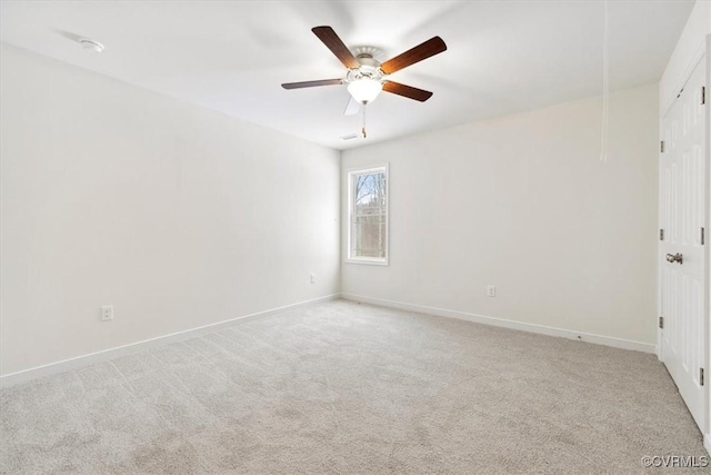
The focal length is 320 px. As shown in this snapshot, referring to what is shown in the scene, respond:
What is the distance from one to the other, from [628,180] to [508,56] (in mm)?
1758

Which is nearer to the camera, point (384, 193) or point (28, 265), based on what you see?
point (28, 265)

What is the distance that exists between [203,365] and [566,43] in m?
3.81

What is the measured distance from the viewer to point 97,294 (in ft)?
9.26

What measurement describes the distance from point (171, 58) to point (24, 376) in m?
2.69

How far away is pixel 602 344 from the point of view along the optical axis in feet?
10.6

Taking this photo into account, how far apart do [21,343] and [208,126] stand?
2510 millimetres

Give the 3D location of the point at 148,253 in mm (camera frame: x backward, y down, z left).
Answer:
(-3152, 151, 2014)

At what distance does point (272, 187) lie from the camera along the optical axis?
14.2 ft

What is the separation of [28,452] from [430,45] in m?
3.10

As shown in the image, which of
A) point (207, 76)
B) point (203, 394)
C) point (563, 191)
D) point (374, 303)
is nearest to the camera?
point (203, 394)

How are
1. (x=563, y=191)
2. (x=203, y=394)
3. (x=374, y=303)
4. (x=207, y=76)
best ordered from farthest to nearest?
(x=374, y=303) → (x=563, y=191) → (x=207, y=76) → (x=203, y=394)

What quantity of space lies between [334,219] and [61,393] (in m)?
3.79

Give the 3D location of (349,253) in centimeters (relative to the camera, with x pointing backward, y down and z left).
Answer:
(-543, 26, 10)

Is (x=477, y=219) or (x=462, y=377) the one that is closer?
(x=462, y=377)

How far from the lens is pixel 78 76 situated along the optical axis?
2725 mm

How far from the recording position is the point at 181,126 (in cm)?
340

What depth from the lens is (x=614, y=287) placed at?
3189 mm

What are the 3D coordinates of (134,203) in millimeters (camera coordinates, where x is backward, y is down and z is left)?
(-3053, -324, 2076)

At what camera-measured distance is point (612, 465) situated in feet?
5.22

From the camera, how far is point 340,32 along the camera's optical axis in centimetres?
225

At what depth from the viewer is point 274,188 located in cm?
436

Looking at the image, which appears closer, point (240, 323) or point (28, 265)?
point (28, 265)
